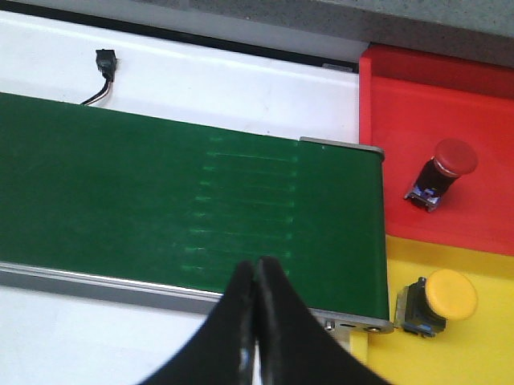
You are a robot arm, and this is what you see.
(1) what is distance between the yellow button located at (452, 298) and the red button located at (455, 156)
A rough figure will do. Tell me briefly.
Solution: I'd say 13cm.
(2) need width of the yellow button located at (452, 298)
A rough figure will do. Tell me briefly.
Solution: It measures about 4cm.
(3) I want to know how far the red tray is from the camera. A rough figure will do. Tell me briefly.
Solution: The red tray sits about 50cm away.
